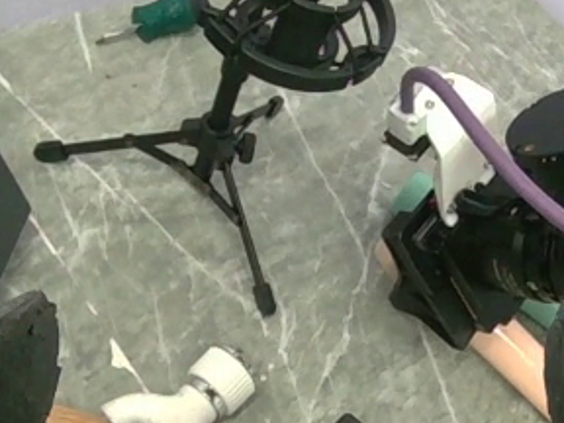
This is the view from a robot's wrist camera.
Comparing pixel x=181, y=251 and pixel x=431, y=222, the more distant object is pixel x=181, y=251.
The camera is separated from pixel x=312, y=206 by 25.3 inches.
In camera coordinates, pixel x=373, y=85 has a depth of 29.4 inches.
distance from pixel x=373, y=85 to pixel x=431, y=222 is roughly 11.6 inches
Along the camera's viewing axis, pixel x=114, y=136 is 24.9 inches out.
